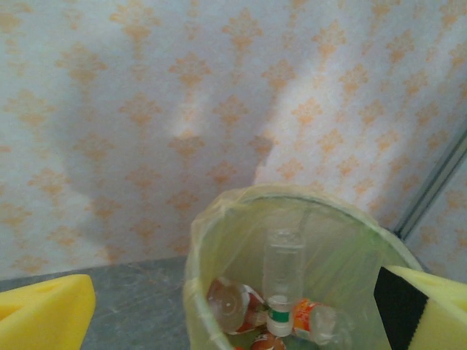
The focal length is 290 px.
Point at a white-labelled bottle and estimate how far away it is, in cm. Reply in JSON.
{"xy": [284, 247], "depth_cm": 39.3}
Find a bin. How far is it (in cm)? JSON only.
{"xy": [347, 246], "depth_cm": 40.5}
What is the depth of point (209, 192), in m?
0.558
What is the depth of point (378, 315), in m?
0.371
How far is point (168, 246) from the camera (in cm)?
61.4
